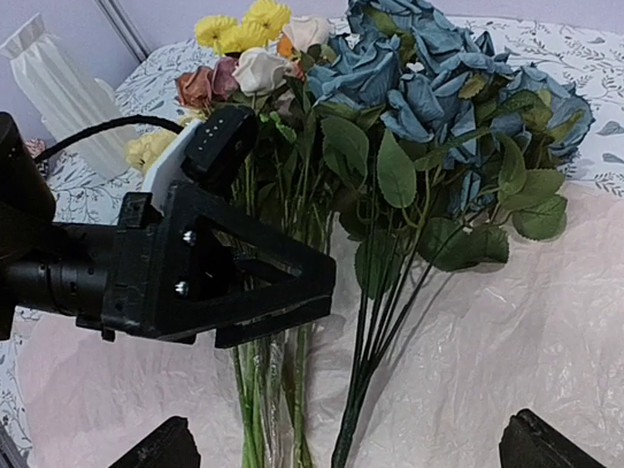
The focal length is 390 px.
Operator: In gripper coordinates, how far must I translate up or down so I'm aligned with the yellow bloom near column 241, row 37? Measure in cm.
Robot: Move the gripper 12.6cm up.
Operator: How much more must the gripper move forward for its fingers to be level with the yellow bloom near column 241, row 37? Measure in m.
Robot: Looks like 0.379m.
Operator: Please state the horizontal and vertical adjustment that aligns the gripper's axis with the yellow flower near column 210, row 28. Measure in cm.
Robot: Move 14.9cm to the left and 14.1cm up.
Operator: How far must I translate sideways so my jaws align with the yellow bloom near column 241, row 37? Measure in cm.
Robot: About 11.2cm to the left, I think.
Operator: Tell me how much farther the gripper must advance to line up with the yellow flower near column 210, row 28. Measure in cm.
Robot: Roughly 38.1cm.
